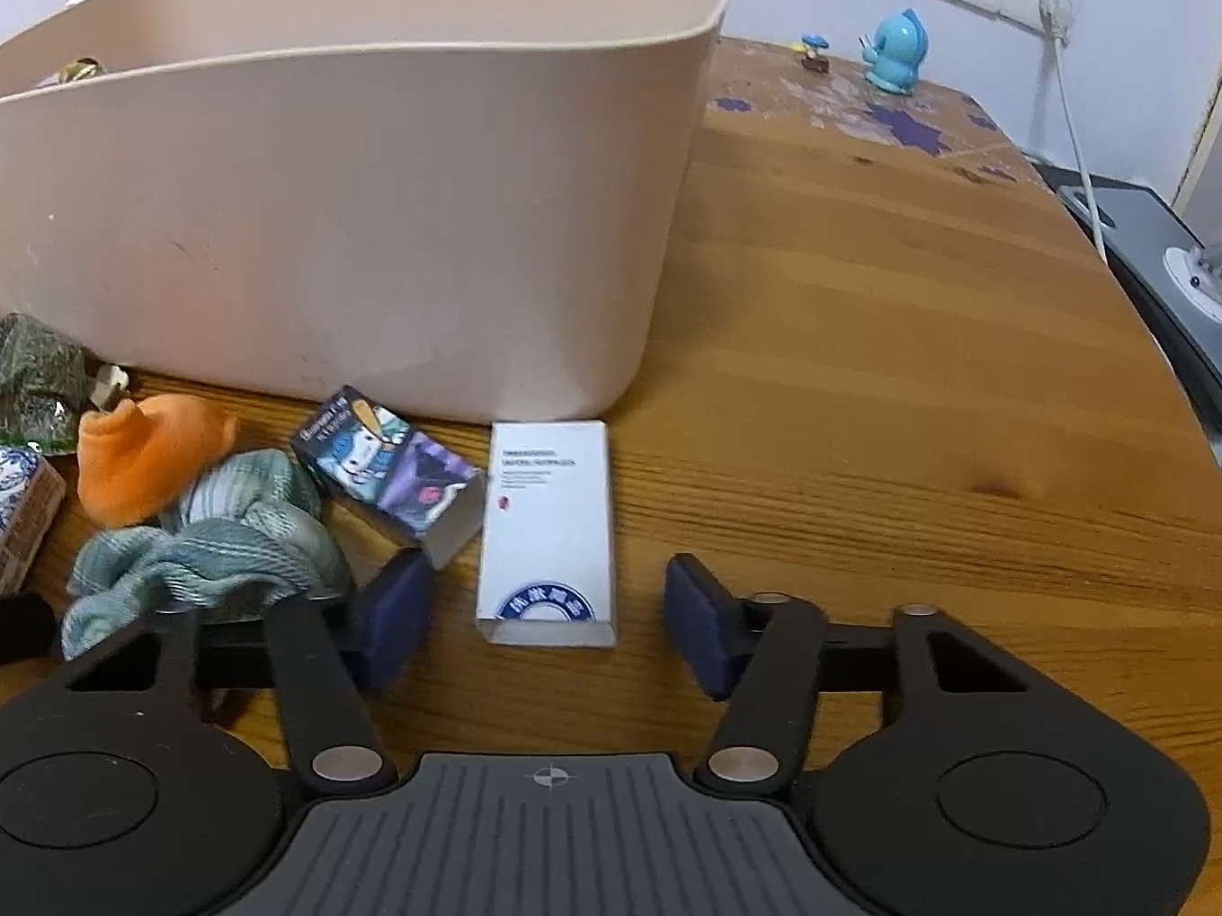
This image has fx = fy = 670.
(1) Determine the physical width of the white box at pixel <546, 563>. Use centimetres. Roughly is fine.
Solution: Looks like 3 centimetres.
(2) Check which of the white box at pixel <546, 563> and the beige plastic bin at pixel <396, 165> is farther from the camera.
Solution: Farther: the white box
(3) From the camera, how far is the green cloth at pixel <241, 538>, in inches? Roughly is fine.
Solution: Its depth is about 5 inches.
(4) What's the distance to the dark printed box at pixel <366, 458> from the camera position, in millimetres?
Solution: Approximately 165 millimetres.
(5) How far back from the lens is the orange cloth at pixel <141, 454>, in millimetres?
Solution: Depth: 142 millimetres.
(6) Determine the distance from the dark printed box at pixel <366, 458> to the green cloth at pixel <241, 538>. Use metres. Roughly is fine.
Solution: Close to 0.04 metres.
